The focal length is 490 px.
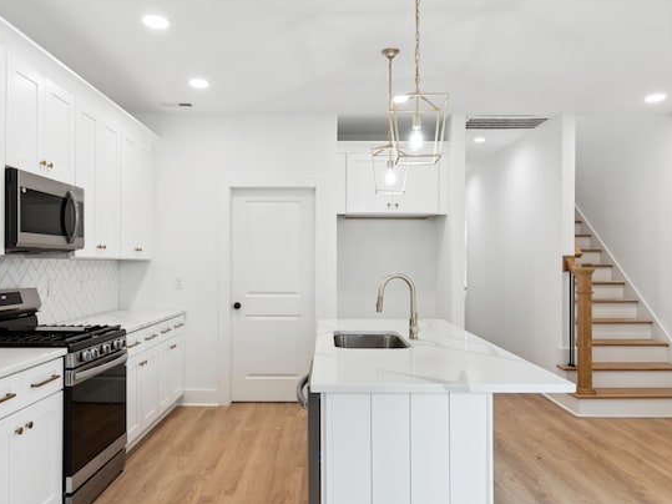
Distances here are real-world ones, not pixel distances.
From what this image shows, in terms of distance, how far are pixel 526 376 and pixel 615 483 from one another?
66.5 inches

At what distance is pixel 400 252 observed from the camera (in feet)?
16.4

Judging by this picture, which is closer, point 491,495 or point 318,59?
point 491,495

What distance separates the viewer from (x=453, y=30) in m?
2.91

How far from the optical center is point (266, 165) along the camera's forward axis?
4524 millimetres

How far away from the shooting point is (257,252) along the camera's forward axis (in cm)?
459

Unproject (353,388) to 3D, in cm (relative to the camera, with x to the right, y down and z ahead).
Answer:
(6, 48, 172)

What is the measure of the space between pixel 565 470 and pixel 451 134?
2.93m

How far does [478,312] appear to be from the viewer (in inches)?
284

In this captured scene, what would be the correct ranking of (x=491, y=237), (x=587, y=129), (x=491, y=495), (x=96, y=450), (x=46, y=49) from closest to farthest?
(x=491, y=495)
(x=96, y=450)
(x=46, y=49)
(x=587, y=129)
(x=491, y=237)

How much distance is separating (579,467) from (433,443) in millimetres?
1928

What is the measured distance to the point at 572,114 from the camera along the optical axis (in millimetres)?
4559

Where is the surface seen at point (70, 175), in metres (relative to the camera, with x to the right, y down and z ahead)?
(-1.64, -0.47, 3.01)

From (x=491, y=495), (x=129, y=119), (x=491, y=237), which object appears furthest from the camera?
(x=491, y=237)

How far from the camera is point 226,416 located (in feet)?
13.6

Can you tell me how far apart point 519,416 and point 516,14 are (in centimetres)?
311

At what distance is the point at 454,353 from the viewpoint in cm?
233

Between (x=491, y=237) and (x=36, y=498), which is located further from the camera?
(x=491, y=237)

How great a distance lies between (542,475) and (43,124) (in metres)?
3.56

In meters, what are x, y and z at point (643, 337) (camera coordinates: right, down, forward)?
(3.08, 0.86, 4.98)

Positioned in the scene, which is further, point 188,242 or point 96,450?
point 188,242

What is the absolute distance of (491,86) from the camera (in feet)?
12.7

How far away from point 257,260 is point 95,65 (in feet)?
6.70
